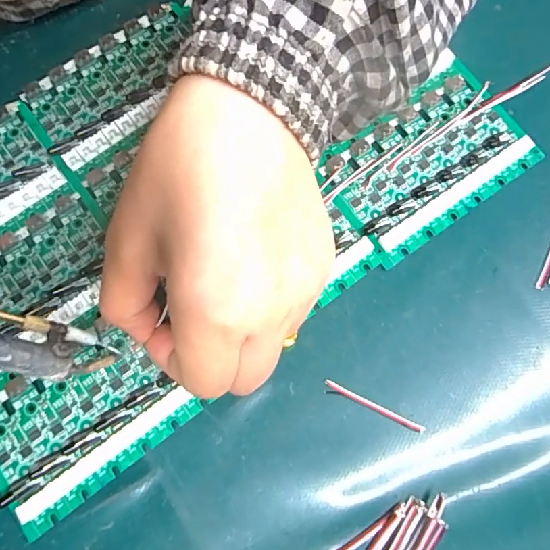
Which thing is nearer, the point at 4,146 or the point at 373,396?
the point at 373,396

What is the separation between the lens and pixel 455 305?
21.8 cm

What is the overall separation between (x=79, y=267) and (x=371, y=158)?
0.521ft

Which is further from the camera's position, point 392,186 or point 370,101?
point 392,186

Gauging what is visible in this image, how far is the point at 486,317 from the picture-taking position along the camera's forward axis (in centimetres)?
21.5

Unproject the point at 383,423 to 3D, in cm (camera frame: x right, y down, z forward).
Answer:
(5.0, 6.9, 20.5)

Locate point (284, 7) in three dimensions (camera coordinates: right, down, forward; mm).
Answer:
(3, -92, 152)

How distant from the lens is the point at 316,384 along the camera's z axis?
0.210 meters

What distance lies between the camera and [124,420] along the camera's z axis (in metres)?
0.201

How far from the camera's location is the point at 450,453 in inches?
7.99

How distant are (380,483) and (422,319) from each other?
0.079 m

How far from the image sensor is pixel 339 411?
207mm

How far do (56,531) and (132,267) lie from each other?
126 mm

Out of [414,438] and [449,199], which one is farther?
[449,199]

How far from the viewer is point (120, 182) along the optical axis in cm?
23.0

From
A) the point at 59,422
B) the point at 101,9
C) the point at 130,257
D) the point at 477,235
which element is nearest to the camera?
the point at 130,257

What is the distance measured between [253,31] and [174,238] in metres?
0.074

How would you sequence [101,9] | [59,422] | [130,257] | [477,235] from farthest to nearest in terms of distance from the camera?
[101,9] > [477,235] > [59,422] > [130,257]

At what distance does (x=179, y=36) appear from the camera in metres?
0.247

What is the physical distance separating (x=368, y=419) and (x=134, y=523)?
0.377 feet

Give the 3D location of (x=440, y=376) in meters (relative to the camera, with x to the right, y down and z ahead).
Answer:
(0.079, 0.049, 0.211)

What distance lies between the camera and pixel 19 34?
247 mm

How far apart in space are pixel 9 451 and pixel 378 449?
168mm
